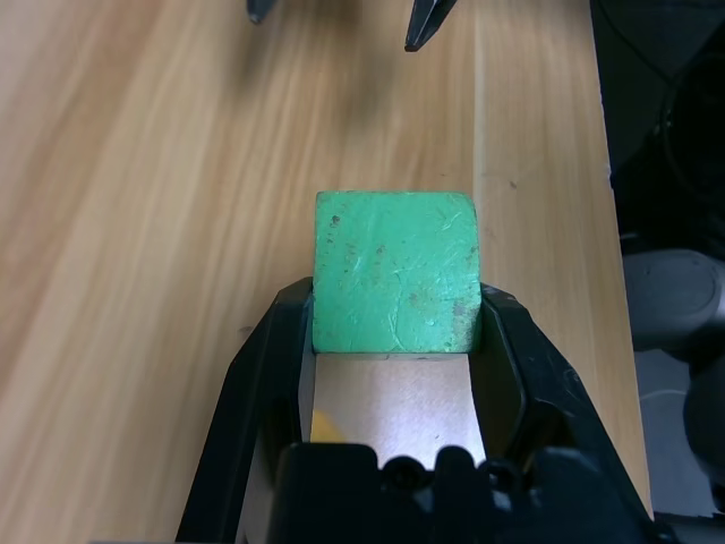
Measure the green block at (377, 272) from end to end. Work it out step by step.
Actual span ≈ 4.0 cm
Endpoints: (313, 272), (479, 274)
Apparent span = √((479 − 313)² + (274 − 272)²) = 166 px
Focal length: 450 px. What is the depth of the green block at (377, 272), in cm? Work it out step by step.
Depth = focal length × actual span / apparent span = 450 × 4.0 / 166 = 10.8 cm
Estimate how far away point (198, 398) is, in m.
0.214
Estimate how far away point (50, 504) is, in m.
0.191
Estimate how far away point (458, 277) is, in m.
0.107
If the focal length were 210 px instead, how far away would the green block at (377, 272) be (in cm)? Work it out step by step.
Depth = focal length × actual span / apparent span = 210 × 4.0 / 166 = 5.1 cm
